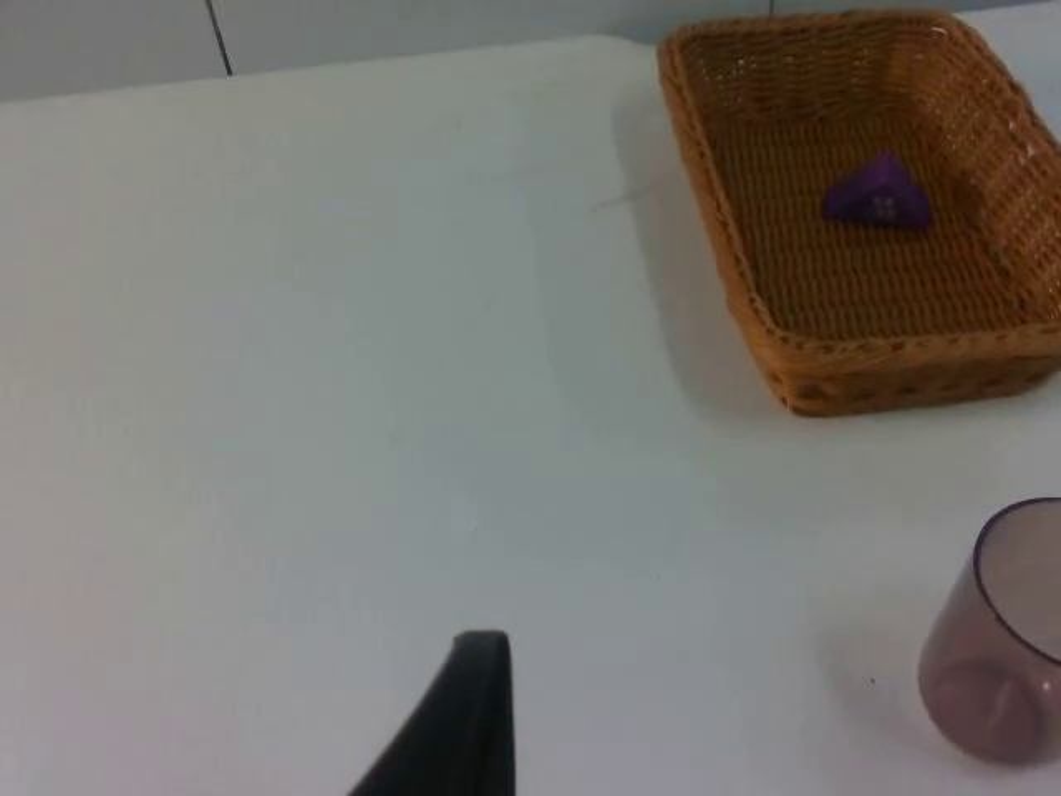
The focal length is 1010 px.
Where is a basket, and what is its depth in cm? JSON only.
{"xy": [896, 355], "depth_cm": 46.2}
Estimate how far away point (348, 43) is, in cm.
76.0
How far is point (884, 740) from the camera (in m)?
0.409
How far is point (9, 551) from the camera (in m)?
0.477
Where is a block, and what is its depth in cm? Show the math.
Pixel: (877, 194)
Endpoints: (875, 226), (881, 157)
Size in the image = sqrt((881 - 875)**2 + (226 - 157)**2) = 69 px
Real size ~ 3.9 cm
Depth = focal length * real size / size in the image = 1010 * 3.9 / 69 = 57.1 cm
